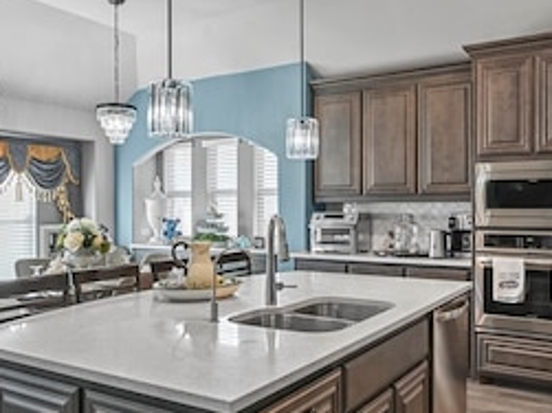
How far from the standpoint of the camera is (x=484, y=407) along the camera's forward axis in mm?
3980

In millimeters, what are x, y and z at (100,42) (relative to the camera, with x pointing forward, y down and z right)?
(6085, -1692, -1820)

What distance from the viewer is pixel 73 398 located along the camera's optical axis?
5.38 ft

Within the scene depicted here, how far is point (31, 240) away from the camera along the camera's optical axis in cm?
677

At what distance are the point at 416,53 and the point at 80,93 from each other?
3.63 meters

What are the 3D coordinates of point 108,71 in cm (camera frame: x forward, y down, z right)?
(647, -148, -184)

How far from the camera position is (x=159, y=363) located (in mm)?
1642

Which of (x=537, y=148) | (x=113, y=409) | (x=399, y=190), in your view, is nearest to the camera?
(x=113, y=409)

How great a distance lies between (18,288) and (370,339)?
2.21 m

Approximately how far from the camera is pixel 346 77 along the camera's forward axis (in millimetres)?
5408

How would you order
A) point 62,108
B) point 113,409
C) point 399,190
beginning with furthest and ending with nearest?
point 62,108, point 399,190, point 113,409

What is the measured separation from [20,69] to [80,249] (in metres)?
2.47

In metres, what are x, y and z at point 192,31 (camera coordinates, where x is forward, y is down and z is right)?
(6.25, -1.85, -0.89)

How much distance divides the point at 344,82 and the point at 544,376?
2.96 meters

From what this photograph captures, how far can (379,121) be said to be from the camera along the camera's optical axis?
524 centimetres

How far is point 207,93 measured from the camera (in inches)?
248

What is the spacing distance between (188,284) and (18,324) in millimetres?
756

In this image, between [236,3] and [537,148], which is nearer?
[537,148]

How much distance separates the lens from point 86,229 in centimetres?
423

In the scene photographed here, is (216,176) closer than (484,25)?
No

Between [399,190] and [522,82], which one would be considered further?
[399,190]

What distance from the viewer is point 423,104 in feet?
16.5

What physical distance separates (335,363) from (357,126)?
3.79 m
